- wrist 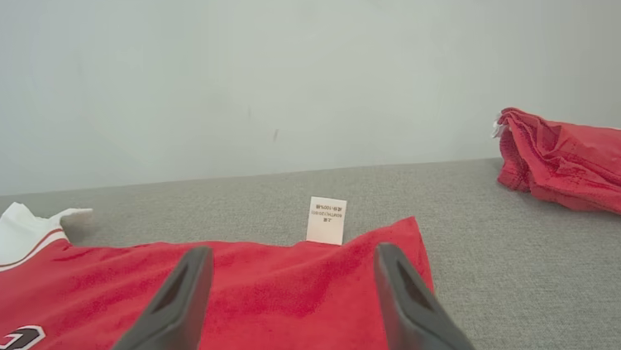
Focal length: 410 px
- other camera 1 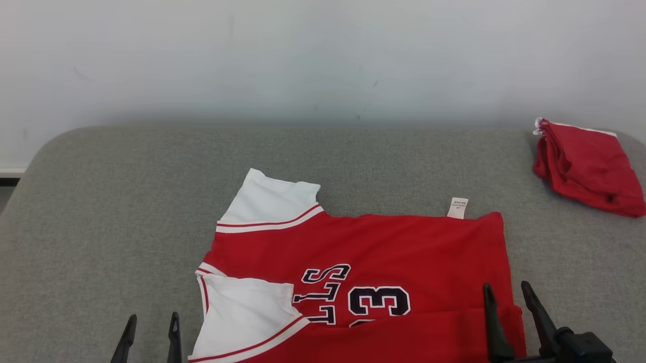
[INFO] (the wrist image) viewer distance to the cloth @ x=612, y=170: 12.0 inches
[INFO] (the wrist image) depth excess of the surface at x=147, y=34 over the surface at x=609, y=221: 11.8 inches
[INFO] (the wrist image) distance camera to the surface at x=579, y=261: 10.2 inches
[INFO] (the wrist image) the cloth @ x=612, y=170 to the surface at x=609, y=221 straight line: 1.5 inches
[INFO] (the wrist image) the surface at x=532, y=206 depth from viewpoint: 13.1 inches
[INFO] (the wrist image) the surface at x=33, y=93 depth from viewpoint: 25.2 inches
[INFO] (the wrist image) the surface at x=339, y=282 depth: 9.5 inches
